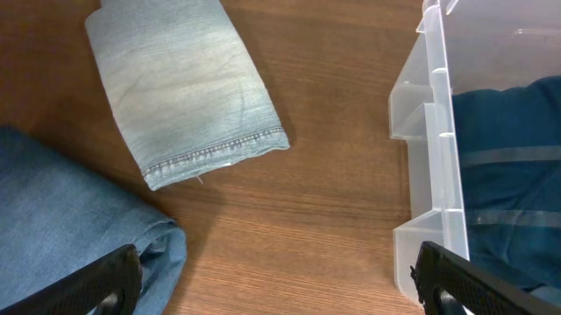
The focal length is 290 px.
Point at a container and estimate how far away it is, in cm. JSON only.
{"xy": [487, 46], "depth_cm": 28.2}
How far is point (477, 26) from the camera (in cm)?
26.0
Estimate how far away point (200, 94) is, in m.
0.30
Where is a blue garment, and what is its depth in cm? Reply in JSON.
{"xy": [71, 217], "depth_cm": 24.7}
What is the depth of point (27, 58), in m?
0.37
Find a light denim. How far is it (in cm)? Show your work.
Location: (195, 116)
Edge pixels: (109, 103), (249, 56)
Size in pixels = √((249 − 109)² + (103 − 56)²) = 148 px
Actual size ≈ 16.0 cm
Distance = focal length × actual size / size in pixels = 290 × 16.0 / 148 = 31.4 cm
